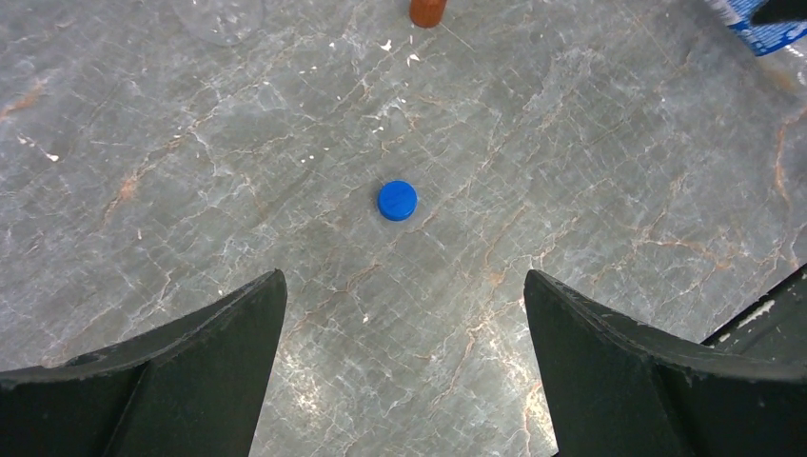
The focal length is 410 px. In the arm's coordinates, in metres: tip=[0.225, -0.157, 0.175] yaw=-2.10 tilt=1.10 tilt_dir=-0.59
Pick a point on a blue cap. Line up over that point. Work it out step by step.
Blue cap: pixel (396, 195)
Where the gripper would land: (380, 301)
Gap right in the image ≈ 0.010 m
Gap up in the image ≈ 0.079 m
Image right, in the arm's axes = (cos(yaw), sin(yaw)) = (cos(-2.10), sin(-2.10)) = (-0.505, -0.863)
Image up, in the arm's axes = (-sin(yaw), cos(yaw)) = (0.863, -0.505)
Move = gap right × image right + gap up × image up = 0.010 × (-0.505, -0.863) + 0.079 × (0.863, -0.505) = (0.063, -0.049) m
Goal = tip + move = (0.225, -0.157) + (0.063, -0.049) = (0.288, -0.206) m
Length of the move = √(0.063² + (-0.049)²) = 0.080 m
Lined up before the move (within 0.02 m)? 0.080 ≥ 0.02, so no
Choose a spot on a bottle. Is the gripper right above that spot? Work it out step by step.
Bottle: pixel (220, 21)
Where the gripper would land: (380, 301)
Gap right in the image ≈ -0.134 m
Gap up in the image ≈ 0.223 m
Image right, in the arm's axes = (cos(yaw), sin(yaw)) = (cos(-2.10), sin(-2.10)) = (-0.505, -0.863)
Image up, in the arm's axes = (-sin(yaw), cos(yaw)) = (0.863, -0.505)
Move = gap right × image right + gap up × image up = -0.134 × (-0.505, -0.863) + 0.223 × (0.863, -0.505) = (0.260, 0.003) m
Goal = tip + move = (0.225, -0.157) + (0.260, 0.003) = (0.485, -0.154) m
Length of the move = √(0.260² + 0.003²) = 0.260 m
Lined up (within 0.02 m)? 0.260 ≥ 0.02, so no
